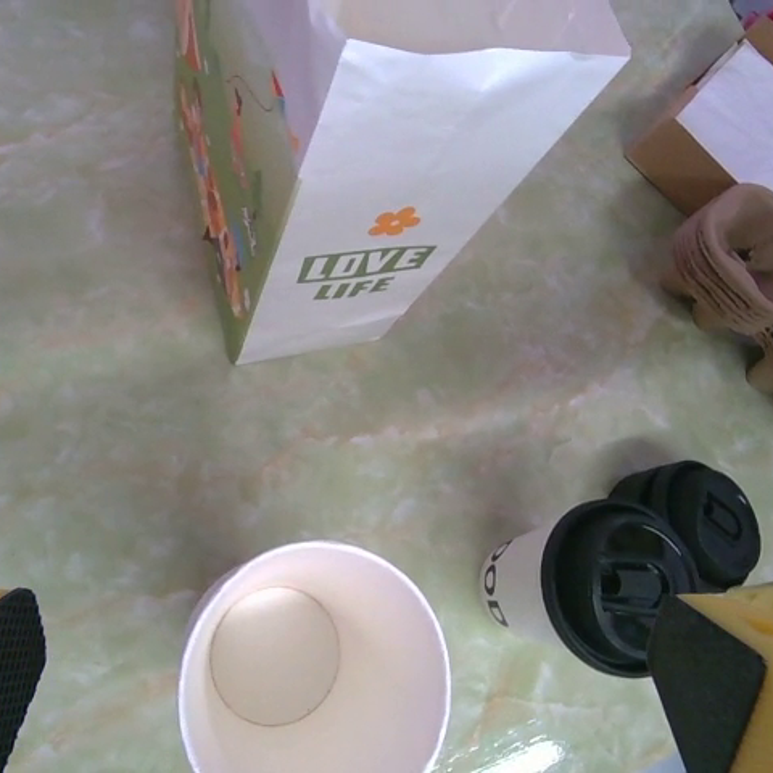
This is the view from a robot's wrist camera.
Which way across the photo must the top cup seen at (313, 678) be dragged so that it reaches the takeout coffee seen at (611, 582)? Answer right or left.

right

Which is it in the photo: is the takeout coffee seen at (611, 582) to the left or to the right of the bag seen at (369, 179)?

right

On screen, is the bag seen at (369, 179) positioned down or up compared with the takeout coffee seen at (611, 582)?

up

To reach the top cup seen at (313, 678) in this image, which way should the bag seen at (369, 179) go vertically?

down

